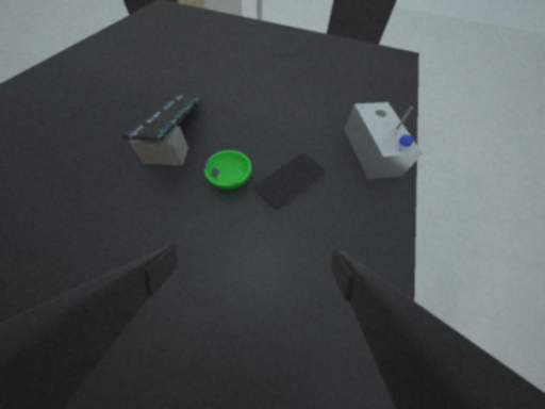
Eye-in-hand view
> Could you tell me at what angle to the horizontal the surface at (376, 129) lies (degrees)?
1°.
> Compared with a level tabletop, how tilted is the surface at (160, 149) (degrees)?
89°.
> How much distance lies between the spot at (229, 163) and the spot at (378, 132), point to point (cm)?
30.5 cm.
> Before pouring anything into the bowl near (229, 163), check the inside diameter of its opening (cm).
8.1 cm.
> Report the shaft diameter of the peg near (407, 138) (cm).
2.4 cm.
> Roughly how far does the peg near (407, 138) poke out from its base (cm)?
0.8 cm.
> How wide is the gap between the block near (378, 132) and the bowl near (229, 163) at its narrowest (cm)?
23.9 cm.
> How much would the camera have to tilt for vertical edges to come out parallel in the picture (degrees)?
59°.
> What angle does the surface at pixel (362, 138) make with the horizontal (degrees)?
90°.
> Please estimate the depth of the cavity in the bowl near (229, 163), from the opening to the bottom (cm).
2.4 cm.
